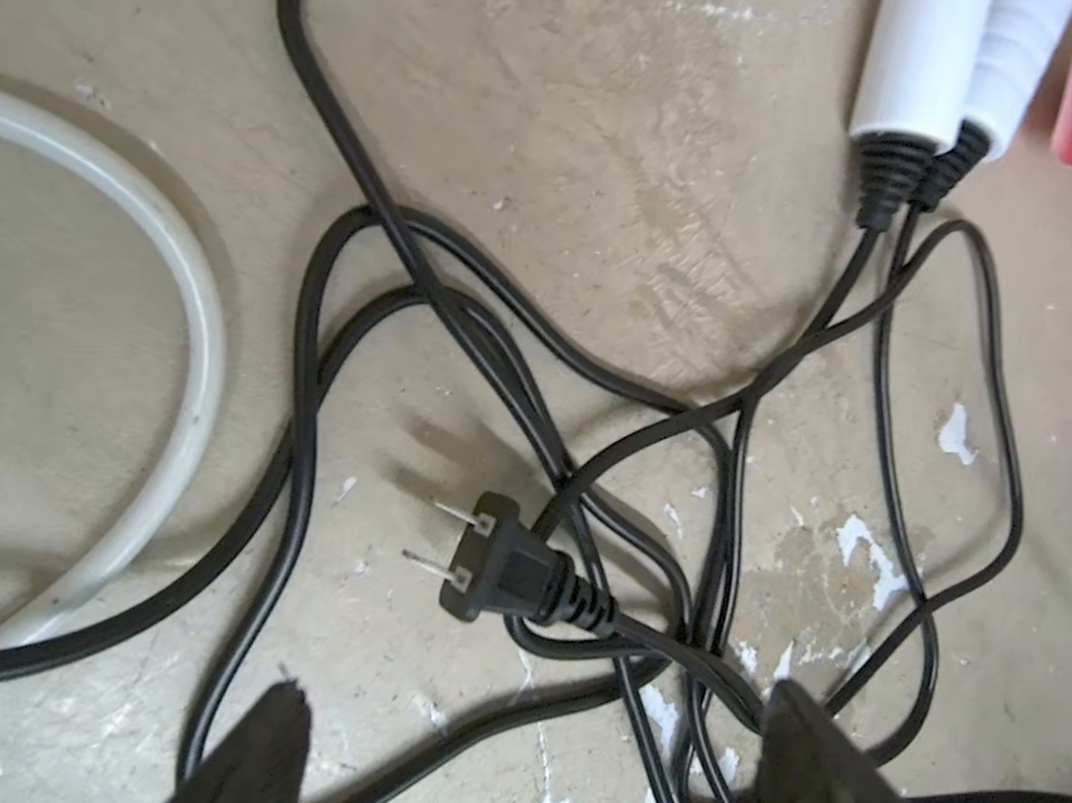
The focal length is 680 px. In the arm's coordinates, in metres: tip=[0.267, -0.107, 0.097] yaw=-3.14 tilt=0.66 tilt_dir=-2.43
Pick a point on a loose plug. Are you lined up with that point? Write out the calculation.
Loose plug: at (503, 574)
Going straight down, the gripper lands at: (367, 538)
Error right in the picture ~ 0.024 m
Error up in the picture ~ -0.004 m
Picture right, in the arm's axes = (cos(yaw), sin(yaw)) = (cos(-3.14), sin(-3.14)) = (-1.000, -0.002)
Picture up, in the arm's axes = (-sin(yaw), cos(yaw)) = (0.002, -1.000)
Move = error right * picture right + error up * picture up = 0.024 * (-1.000, -0.002) + (-0.004) * (0.002, -1.000) = (-0.024, 0.004) m
Target = tip + move = (0.267, -0.107) + (-0.024, 0.004) = (0.243, -0.103) m
Length of the move = sqrt((-0.024)**2 + 0.004**2) = 0.024 m
Lined up (within 0.02 m)? 0.024 >= 0.02, so no
